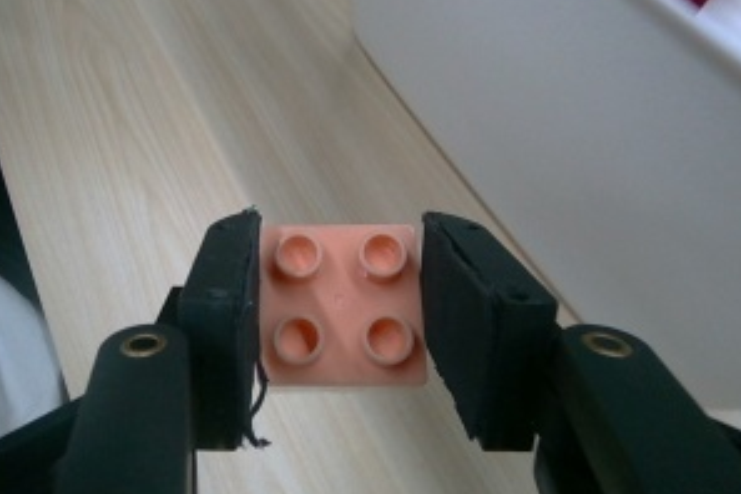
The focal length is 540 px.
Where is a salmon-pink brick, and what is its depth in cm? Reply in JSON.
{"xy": [343, 303], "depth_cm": 10.0}
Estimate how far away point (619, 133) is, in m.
0.133
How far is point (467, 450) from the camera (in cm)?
20.8
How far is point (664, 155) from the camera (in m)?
0.124
